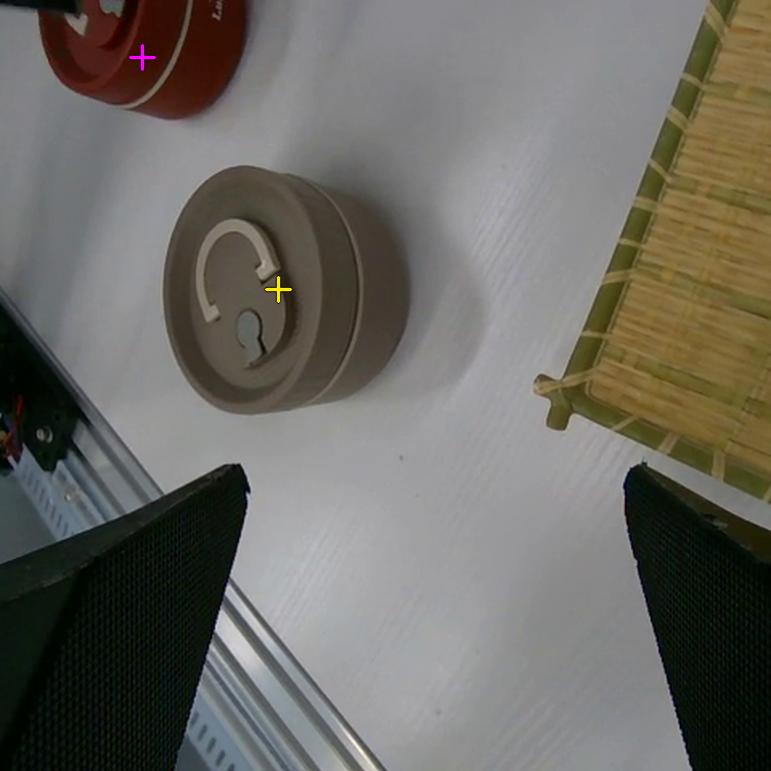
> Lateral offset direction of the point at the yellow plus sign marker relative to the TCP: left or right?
Left
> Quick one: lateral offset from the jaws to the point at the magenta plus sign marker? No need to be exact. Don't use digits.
Left six inches
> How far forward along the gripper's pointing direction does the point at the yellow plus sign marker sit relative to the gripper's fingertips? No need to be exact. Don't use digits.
Five inches
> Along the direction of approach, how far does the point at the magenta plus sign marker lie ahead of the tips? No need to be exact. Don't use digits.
Eleven inches
